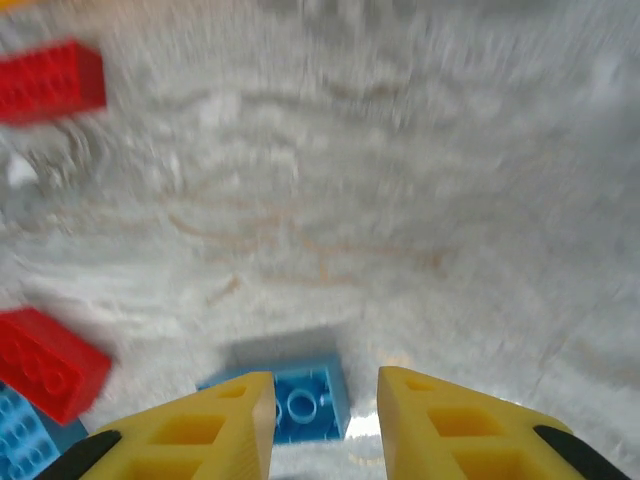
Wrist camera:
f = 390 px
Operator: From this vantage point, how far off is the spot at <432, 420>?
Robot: 0.069 m.
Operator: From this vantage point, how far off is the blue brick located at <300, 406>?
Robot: 0.167 m.
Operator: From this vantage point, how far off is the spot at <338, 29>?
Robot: 0.181 m.
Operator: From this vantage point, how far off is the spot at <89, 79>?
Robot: 0.203 m.
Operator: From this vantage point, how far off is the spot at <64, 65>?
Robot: 0.197 m.
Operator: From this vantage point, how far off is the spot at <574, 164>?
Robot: 0.159 m.
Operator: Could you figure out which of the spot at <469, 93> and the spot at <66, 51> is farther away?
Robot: The spot at <66, 51>.
